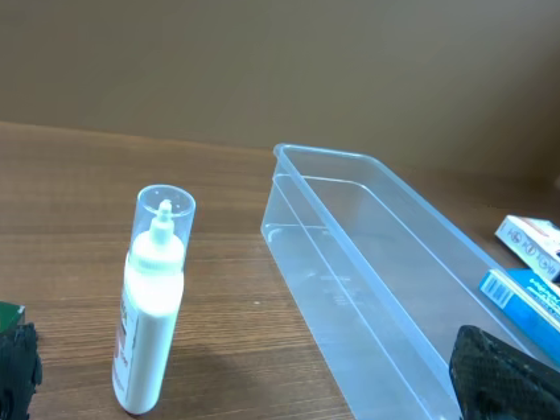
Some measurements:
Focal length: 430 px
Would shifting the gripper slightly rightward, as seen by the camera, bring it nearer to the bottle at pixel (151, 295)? no
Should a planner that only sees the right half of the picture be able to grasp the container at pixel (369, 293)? yes
